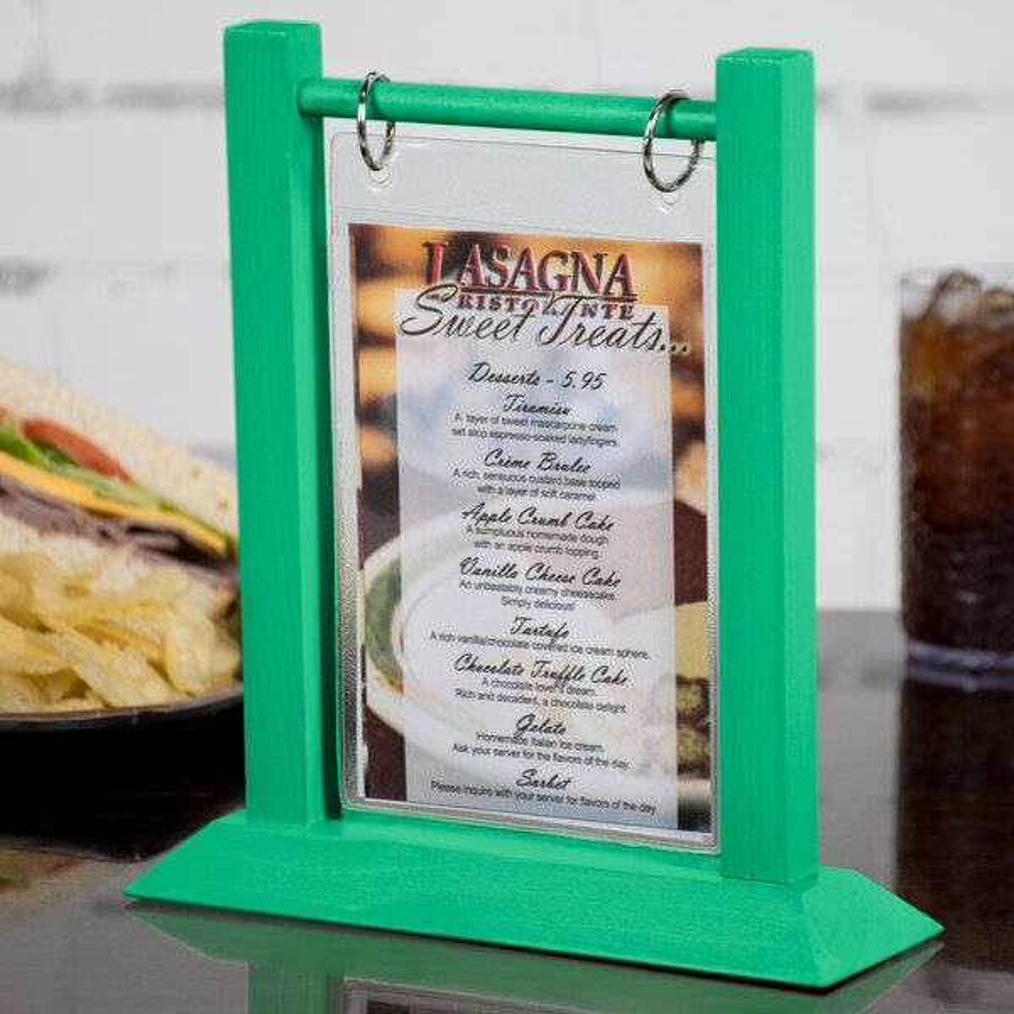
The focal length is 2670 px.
### I'd like the real length of the green wood frame, please. Round it. Don't use digits.
twenty-six centimetres

### How far back from the lens is the green wood frame? Round it. Don't use digits.
seventy-four centimetres

### Tell me the width of the green horizontal rod in the real world. Round it. Don't use digits.
one centimetre

### What's the end-to-end length of the metal ring at (651, 142)? Round it. Don't use digits.
three centimetres

### Could you estimate how far the metal ring at (651, 142) is from the camera? Round it. Don't use digits.
seventy-three centimetres

